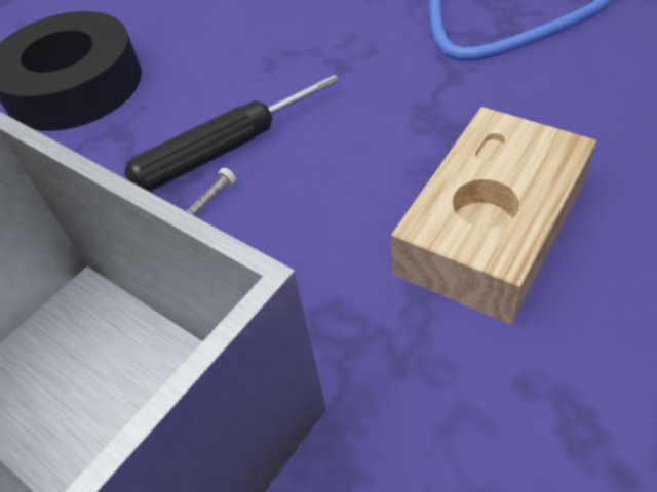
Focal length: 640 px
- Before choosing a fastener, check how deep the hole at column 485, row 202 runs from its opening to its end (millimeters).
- 11 mm
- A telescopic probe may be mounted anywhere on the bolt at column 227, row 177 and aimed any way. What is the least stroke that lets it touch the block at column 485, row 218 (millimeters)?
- 72 mm
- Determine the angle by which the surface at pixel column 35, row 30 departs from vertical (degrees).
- 90 degrees
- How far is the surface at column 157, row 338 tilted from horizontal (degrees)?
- 0 degrees
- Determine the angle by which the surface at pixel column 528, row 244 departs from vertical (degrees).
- 90 degrees
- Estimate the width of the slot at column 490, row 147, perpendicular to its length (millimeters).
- 7 mm
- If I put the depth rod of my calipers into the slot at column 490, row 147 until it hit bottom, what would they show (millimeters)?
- 3 mm
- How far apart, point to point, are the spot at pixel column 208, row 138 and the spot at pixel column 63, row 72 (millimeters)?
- 78 mm
